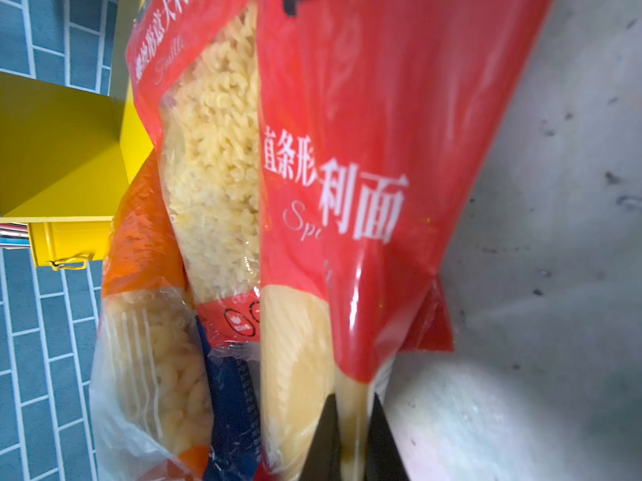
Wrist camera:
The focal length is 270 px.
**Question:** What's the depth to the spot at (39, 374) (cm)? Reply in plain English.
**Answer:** The spot at (39, 374) sits about 58.5 cm away.

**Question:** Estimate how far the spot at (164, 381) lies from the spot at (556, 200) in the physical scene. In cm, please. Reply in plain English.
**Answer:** 21.5 cm or so.

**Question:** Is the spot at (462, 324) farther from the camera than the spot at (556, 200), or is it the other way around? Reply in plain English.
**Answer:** The spot at (462, 324) is further.

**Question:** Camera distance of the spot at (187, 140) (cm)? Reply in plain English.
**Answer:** 12.3 cm.

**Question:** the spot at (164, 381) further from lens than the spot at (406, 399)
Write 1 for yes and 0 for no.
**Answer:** 1

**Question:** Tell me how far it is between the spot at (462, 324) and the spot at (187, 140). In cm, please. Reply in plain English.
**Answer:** Around 13.1 cm.

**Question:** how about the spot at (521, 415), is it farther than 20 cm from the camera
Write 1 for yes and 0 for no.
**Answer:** 0

